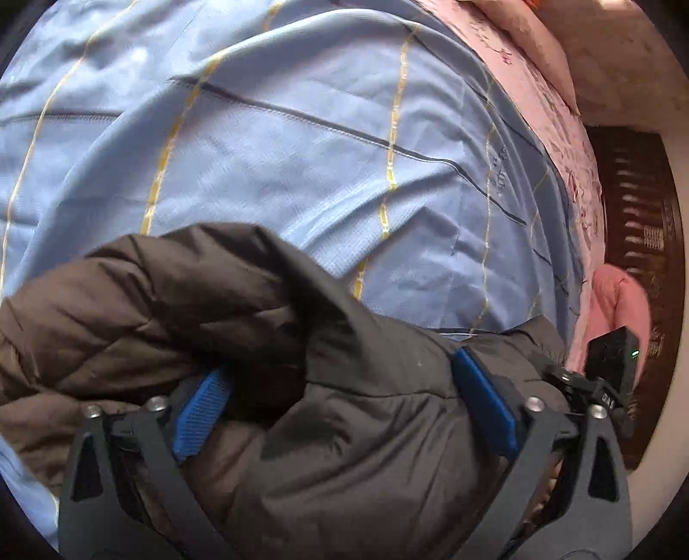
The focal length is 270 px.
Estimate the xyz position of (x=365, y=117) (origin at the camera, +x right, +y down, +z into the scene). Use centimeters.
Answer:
(1.6, -12.2, 17.8)

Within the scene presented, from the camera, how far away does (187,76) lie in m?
0.11

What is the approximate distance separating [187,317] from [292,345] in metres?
0.04

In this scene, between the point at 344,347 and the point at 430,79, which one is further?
the point at 430,79

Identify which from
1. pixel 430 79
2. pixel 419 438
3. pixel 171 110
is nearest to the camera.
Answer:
pixel 419 438

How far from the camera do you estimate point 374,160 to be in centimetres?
18.3

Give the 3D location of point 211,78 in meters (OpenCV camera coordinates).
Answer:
(-0.084, -0.123, 0.114)

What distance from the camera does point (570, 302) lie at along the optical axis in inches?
17.65

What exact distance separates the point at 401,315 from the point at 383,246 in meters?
0.06

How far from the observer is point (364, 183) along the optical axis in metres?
0.18

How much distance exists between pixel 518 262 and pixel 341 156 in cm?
27.6

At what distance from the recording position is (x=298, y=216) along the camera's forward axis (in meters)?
0.16

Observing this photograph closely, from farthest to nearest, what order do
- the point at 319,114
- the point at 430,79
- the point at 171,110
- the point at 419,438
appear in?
the point at 430,79, the point at 319,114, the point at 171,110, the point at 419,438

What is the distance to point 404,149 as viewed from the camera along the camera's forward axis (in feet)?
0.64

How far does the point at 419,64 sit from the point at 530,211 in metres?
0.27

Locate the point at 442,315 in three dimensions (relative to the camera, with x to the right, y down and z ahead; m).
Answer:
(0.087, 0.037, 0.225)

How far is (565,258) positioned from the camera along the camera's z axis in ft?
1.30

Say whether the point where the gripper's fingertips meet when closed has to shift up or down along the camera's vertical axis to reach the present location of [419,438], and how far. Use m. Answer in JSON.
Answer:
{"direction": "down", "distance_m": 0.029}

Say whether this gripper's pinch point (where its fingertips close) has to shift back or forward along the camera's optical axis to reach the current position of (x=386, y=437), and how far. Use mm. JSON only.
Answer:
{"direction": "back", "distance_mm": 45}

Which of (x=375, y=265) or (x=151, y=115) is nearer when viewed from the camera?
(x=151, y=115)

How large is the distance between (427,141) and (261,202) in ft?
0.53

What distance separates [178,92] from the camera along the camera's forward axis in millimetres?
106

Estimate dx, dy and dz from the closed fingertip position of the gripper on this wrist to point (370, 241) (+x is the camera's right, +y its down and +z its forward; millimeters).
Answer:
(17, -58, 50)

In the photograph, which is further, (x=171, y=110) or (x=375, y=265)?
(x=375, y=265)

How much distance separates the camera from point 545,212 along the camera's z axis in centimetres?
34.7

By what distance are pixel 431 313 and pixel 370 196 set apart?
11.2cm

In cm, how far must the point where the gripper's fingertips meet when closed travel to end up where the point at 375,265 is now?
7.2
